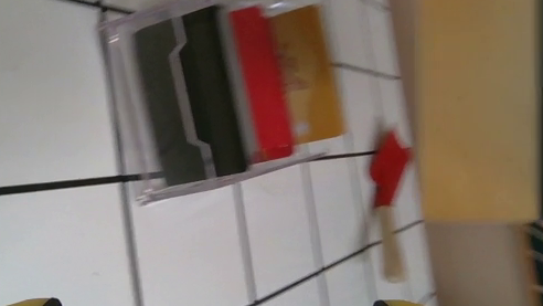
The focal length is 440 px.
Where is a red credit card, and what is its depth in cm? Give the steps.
Pixel: (261, 69)
Endpoints: (250, 8), (275, 158)
Size in pixels = sqrt((275 - 250)^2 + (158 - 8)^2) = 152 px
Physical size ≈ 8.9 cm
Depth = focal length * physical size / size in pixels = 440 * 8.9 / 152 = 25.8 cm
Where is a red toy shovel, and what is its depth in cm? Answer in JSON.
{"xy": [387, 166], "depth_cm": 51.2}
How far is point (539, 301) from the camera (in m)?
0.562
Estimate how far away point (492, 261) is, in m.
0.590
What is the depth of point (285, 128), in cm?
26.0
